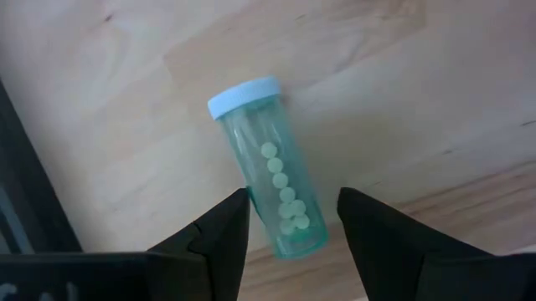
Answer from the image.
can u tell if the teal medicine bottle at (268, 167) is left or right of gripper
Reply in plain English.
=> For the teal medicine bottle at (268, 167), it's left.
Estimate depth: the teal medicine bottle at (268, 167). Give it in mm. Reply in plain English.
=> The camera is 101 millimetres from the teal medicine bottle at (268, 167).
